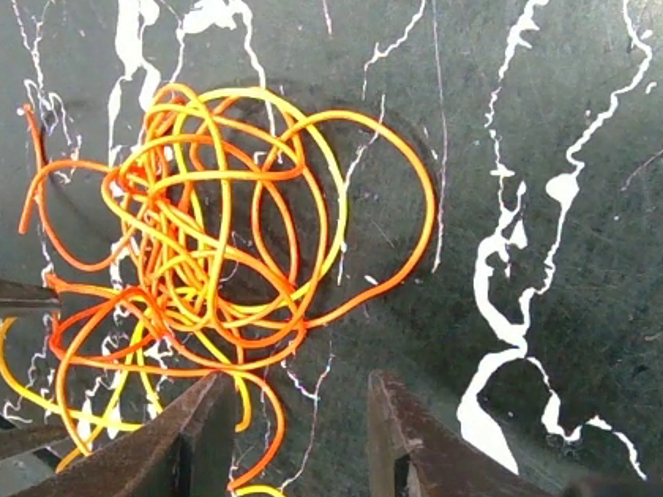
How far away from the viewer does the surface at <379, 171> sit?
a) 7 inches
b) 2 inches
c) 4 inches
d) 1 inch
Answer: a)
Along the viewing direction, how far away is the surface at <404, 261>?
a) 7 inches
b) 12 inches
Answer: a)
What's the z-distance of the surface at <509, 420> from the camera?
a) 3 inches
b) 7 inches
c) 2 inches
d) 1 inch
Answer: b)
depth of the surface at <245, 231> relative to the surface at <217, 415>, how much more
A rough figure will do.
Answer: 3 inches.
